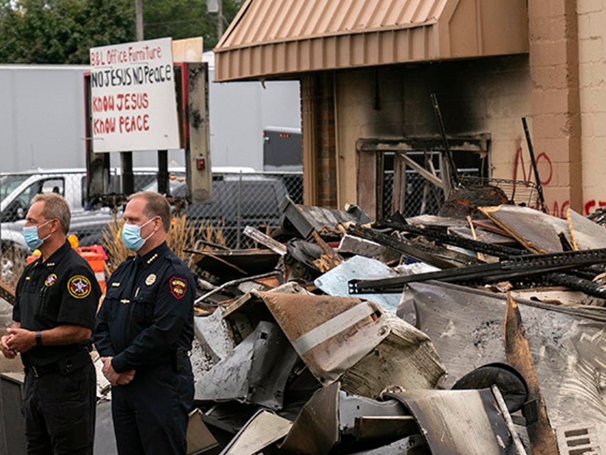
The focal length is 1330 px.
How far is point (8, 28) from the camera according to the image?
5730 centimetres

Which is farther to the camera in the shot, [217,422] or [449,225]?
[449,225]

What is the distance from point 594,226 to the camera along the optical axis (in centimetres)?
1108

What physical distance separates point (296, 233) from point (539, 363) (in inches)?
187

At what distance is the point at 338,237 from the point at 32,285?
17.0 ft

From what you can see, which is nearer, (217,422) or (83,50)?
(217,422)

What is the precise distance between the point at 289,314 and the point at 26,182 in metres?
15.0

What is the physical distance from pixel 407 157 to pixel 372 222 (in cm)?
314

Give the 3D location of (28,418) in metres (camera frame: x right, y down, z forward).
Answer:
(-1.44, 1.01, 6.95)

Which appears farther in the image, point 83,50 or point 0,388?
point 83,50

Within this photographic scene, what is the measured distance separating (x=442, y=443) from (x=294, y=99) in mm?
28146

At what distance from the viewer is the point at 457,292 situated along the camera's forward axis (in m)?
8.99

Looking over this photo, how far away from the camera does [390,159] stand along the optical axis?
16728mm

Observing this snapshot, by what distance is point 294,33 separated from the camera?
15.8 m

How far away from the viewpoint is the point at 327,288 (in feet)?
32.3

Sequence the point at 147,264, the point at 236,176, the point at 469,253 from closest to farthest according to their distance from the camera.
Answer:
1. the point at 147,264
2. the point at 469,253
3. the point at 236,176

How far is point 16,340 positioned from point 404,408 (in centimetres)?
223

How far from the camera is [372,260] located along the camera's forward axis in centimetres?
1014

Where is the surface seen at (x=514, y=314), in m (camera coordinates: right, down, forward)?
(1.34, 0.55, 8.47)

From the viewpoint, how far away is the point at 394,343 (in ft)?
26.9

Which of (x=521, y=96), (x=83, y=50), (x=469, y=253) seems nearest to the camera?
(x=469, y=253)

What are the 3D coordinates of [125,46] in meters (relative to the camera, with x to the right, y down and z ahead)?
(-2.34, -2.38, 17.51)

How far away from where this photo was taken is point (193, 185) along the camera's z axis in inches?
663
